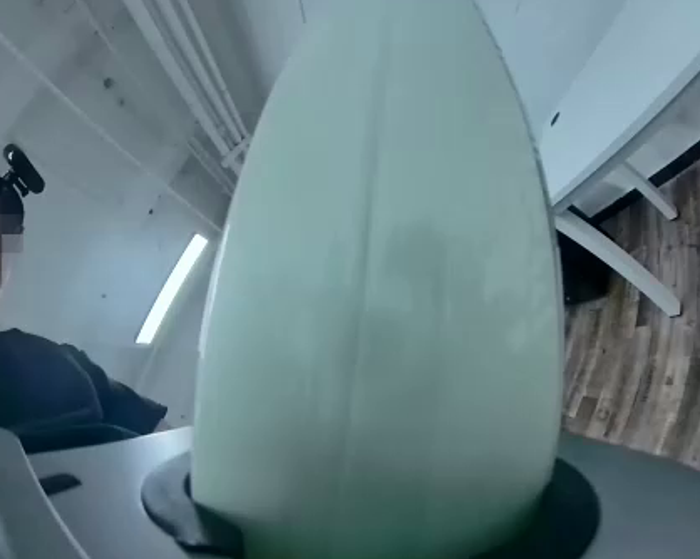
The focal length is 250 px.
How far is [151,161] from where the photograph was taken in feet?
6.332

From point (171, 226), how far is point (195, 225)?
1.081ft

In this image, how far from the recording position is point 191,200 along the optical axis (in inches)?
105.20

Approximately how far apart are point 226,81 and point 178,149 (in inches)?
33.30

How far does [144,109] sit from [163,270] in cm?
174.1

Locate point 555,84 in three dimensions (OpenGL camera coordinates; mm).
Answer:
(899, 868, -756)

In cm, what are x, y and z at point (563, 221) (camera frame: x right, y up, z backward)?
(65.0, 17.8, -62.2)

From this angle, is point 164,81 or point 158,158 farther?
point 158,158

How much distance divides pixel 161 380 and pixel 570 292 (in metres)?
4.291

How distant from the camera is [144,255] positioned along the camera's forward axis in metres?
2.317

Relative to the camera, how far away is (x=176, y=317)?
3005 mm

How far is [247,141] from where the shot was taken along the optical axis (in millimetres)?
1931

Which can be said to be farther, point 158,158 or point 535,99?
point 158,158

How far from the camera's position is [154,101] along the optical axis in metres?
1.601

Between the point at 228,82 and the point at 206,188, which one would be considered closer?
the point at 228,82

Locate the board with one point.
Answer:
(380,275)

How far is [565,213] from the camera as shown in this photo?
0.618 meters

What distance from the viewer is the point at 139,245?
2229 mm
